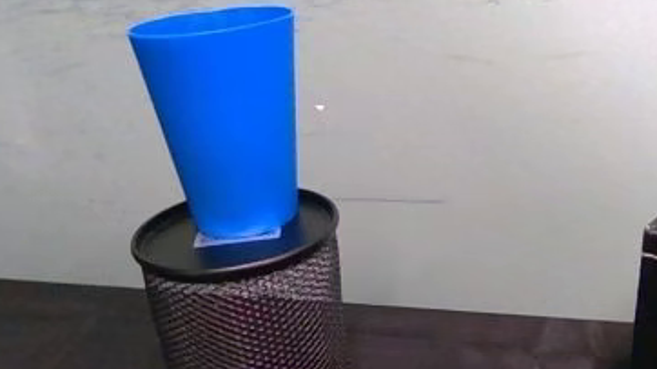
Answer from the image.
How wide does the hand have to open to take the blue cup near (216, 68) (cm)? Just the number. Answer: 5.0
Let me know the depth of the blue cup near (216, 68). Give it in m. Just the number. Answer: 0.249
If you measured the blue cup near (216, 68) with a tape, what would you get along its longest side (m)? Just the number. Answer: 0.094
